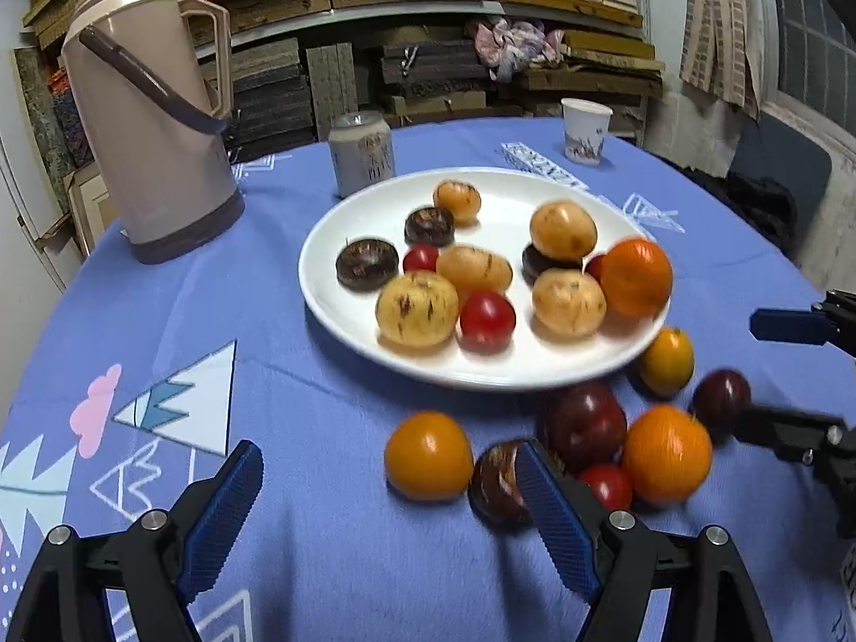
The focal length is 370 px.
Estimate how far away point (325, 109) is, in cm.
114.0
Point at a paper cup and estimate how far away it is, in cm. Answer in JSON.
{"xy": [584, 120], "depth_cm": 37.0}
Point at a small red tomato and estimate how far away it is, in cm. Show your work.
Location: (486, 319)
Edge pixels: (487, 291), (487, 353)
Size in the image = 353 - 291 = 62 px
Actual size ≈ 3.3 cm
Distance = focal length × actual size / size in the image = 370 × 3.3 / 62 = 19.7 cm
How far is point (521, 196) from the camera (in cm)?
31.3
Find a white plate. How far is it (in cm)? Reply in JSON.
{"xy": [533, 362], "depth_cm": 19.6}
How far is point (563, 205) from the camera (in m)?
0.20
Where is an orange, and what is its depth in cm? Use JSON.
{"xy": [667, 450], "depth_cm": 11.5}
